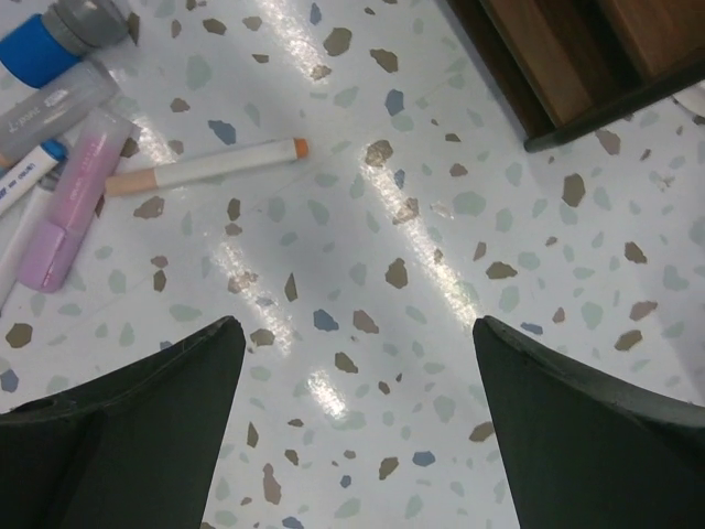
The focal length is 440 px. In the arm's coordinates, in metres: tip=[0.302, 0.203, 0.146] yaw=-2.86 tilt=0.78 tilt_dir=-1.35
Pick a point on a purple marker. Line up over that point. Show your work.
Purple marker: at (52, 248)
Spot straight below the gripper: (346, 277)
Offset right in the image: about -0.175 m
Offset up in the image: about 0.020 m
Image right, in the arm's axes = (cos(yaw), sin(yaw)) = (cos(-2.86), sin(-2.86)) = (-0.961, -0.278)
Image up, in the arm's axes = (-sin(yaw), cos(yaw)) = (0.278, -0.961)
Move = offset right * image right + offset up * image up = -0.175 * (-0.961, -0.278) + 0.020 * (0.278, -0.961) = (0.174, 0.029) m
New position = tip + move = (0.302, 0.203) + (0.174, 0.029) = (0.476, 0.232) m
Length of the move = sqrt(0.174^2 + 0.029^2) = 0.176 m
Lined up before the move (within 0.02 m)? 0.176 >= 0.02, so no
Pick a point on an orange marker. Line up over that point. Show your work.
Orange marker: at (280, 151)
Spot straight below the gripper: (346, 277)
Offset right in the image: about -0.040 m
Offset up in the image: about 0.078 m
Image right, in the arm's axes = (cos(yaw), sin(yaw)) = (cos(-2.86), sin(-2.86)) = (-0.961, -0.278)
Image up, in the arm's axes = (-sin(yaw), cos(yaw)) = (0.278, -0.961)
Move = offset right * image right + offset up * image up = -0.040 * (-0.961, -0.278) + 0.078 * (0.278, -0.961) = (0.060, -0.064) m
New position = tip + move = (0.302, 0.203) + (0.060, -0.064) = (0.362, 0.139) m
Length of the move = sqrt(0.060^2 + (-0.064)^2) = 0.088 m
Lined up before the move (within 0.02 m)? 0.088 >= 0.02, so no
